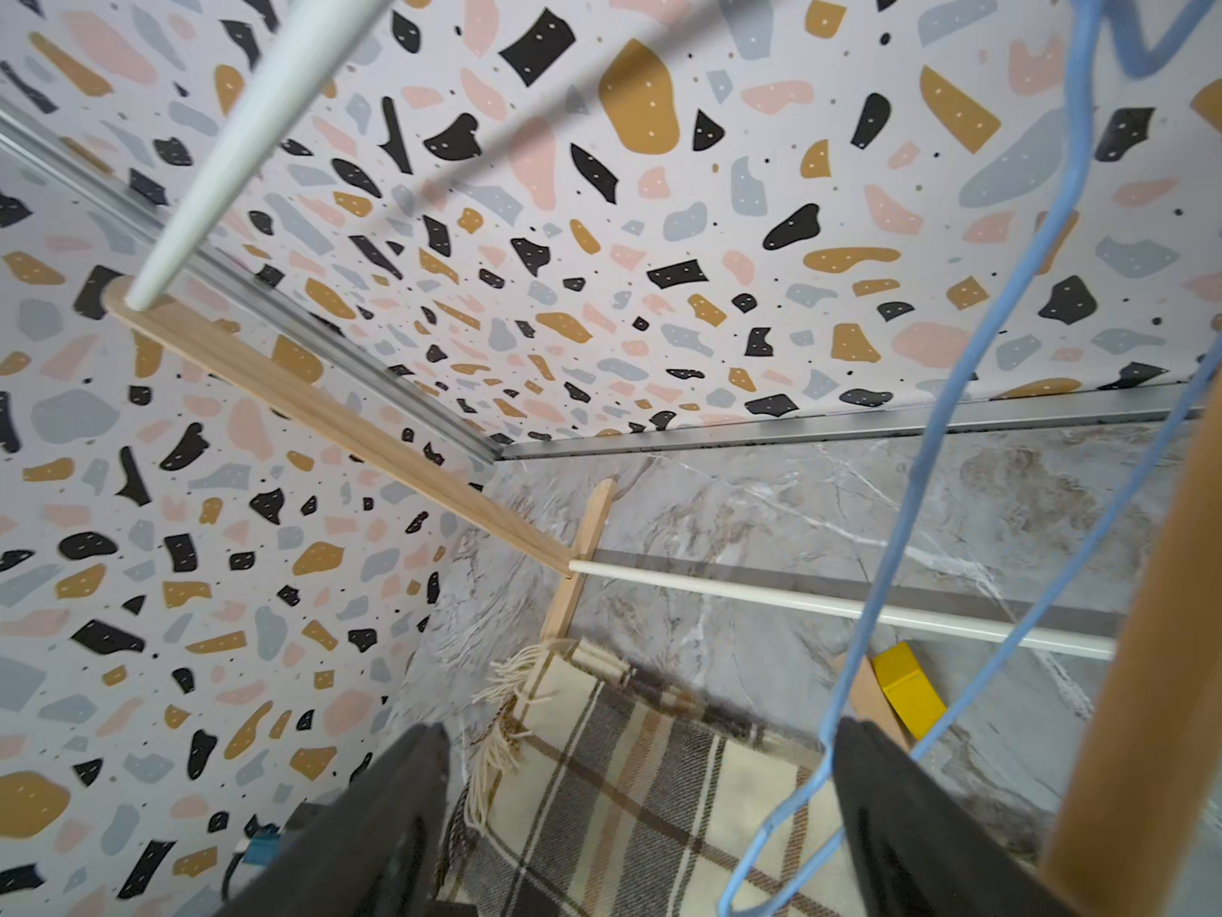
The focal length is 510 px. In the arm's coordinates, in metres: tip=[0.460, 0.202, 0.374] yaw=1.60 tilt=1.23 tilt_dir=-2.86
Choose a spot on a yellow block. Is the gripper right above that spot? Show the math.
Yellow block: at (907, 689)
Spot straight below the gripper: (968, 862)
Error right in the image: about -0.002 m
Error up in the image: about 0.088 m
Image right, in the arm's axes = (cos(yaw), sin(yaw)) = (cos(1.60), sin(1.60)) = (-0.029, 1.000)
Image up, in the arm's axes = (-sin(yaw), cos(yaw)) = (-1.000, -0.029)
Move = error right * image right + error up * image up = -0.002 * (-0.029, 1.000) + 0.088 * (-1.000, -0.029) = (-0.088, -0.005) m
New position = tip + move = (0.460, 0.202) + (-0.088, -0.005) = (0.372, 0.197) m
Distance to move = sqrt((-0.088)^2 + (-0.005)^2) = 0.088 m
Lined up (within 0.02 m)? 0.088 >= 0.02, so no
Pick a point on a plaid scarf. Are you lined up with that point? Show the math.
Plaid scarf: at (627, 785)
Spot straight below the gripper: (968, 862)
Error right in the image: about -0.236 m
Error up in the image: about 0.052 m
Image right, in the arm's axes = (cos(yaw), sin(yaw)) = (cos(1.60), sin(1.60)) = (-0.029, 1.000)
Image up, in the arm's axes = (-sin(yaw), cos(yaw)) = (-1.000, -0.029)
Move = error right * image right + error up * image up = -0.236 * (-0.029, 1.000) + 0.052 * (-1.000, -0.029) = (-0.045, -0.238) m
New position = tip + move = (0.460, 0.202) + (-0.045, -0.238) = (0.415, -0.036) m
Distance to move = sqrt((-0.045)^2 + (-0.238)^2) = 0.242 m
Lined up (within 0.02 m)? 0.242 >= 0.02, so no
